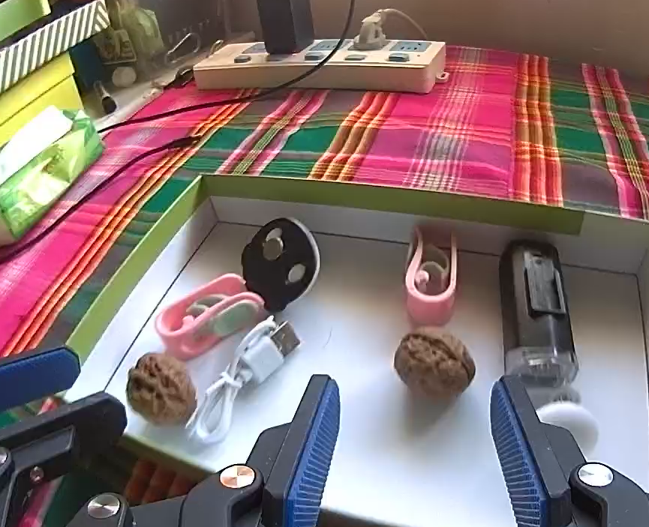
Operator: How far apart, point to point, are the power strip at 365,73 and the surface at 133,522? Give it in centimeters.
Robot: Somewhere around 37.7cm.
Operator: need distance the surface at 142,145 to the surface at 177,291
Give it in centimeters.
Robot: About 20.4cm, straight-line.
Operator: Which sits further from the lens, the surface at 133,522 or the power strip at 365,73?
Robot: The power strip at 365,73.
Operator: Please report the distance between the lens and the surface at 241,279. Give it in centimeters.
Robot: Somewhere near 22.0cm.
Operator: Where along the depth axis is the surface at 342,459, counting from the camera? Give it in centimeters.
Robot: 16.0cm, roughly.
